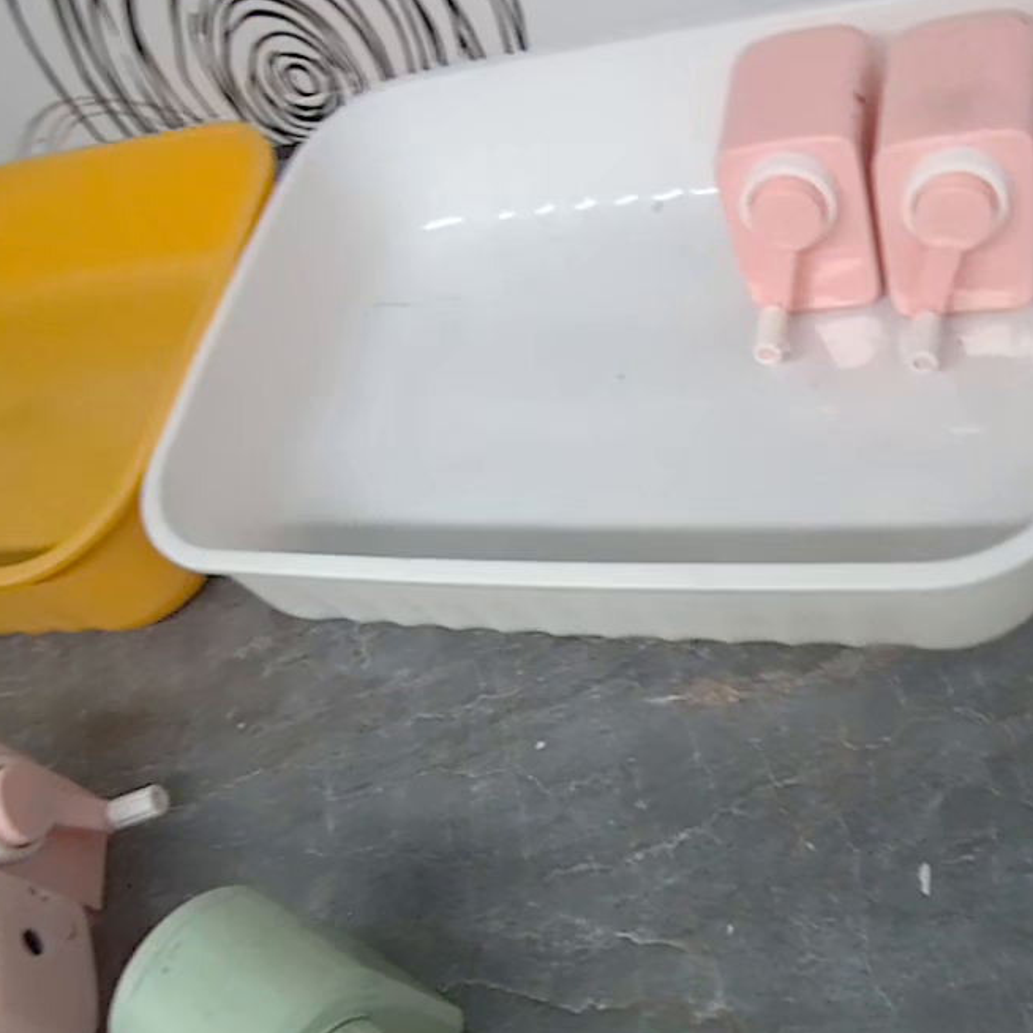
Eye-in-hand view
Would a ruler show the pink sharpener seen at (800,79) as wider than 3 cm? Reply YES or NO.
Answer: YES
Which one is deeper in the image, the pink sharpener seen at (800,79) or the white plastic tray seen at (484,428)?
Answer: white plastic tray
